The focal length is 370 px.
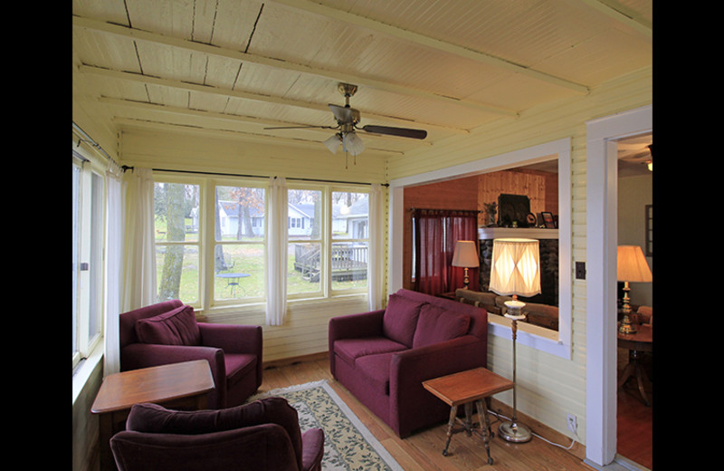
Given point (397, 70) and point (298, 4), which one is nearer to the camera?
point (298, 4)

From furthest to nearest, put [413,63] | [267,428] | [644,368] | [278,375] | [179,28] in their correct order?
[278,375] → [644,368] → [413,63] → [179,28] → [267,428]

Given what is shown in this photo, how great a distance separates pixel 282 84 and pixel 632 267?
11.2 ft

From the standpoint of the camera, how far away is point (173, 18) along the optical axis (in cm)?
180

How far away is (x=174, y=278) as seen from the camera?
13.1ft

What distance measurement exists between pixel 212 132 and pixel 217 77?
4.83ft

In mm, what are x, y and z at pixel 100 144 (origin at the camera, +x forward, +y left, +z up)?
(2922, 2086, 726)

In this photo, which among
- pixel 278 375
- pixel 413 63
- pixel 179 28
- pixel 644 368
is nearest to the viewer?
pixel 179 28

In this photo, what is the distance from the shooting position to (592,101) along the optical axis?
8.43 ft

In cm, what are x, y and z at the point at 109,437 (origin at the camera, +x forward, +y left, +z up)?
(213, 147, -118)

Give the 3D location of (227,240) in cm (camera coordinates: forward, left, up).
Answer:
(422, 155, -6)

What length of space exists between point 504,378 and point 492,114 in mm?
2211

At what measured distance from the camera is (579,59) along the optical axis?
2178mm

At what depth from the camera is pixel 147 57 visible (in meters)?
2.21

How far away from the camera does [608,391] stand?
2.46 metres

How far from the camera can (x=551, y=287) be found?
5.62 metres

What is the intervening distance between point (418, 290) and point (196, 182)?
3.17 m

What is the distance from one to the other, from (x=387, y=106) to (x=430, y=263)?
277 cm

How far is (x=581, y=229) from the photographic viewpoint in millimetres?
2639

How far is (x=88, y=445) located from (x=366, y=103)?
3.11 m

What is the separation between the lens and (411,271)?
517 centimetres

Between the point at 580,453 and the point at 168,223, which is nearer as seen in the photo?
the point at 580,453

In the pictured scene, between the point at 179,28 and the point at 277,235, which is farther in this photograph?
the point at 277,235
